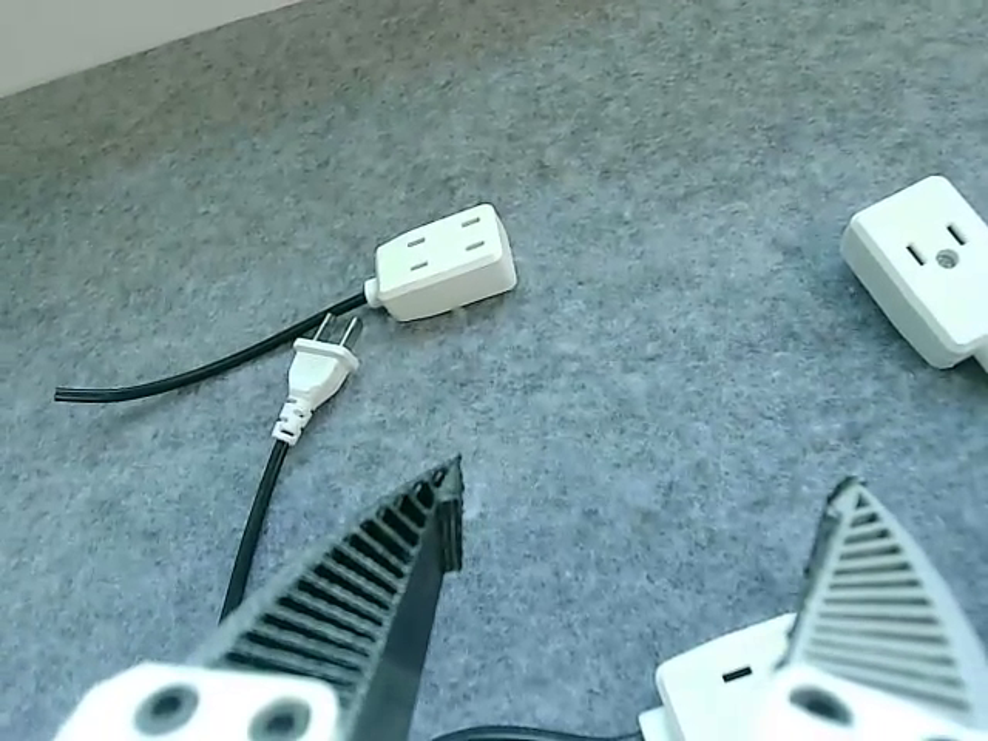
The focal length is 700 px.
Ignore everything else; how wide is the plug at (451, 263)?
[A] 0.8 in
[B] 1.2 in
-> B
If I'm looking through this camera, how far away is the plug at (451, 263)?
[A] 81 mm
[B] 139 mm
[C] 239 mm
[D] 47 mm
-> C
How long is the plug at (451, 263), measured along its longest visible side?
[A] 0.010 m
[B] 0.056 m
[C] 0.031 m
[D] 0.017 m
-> B
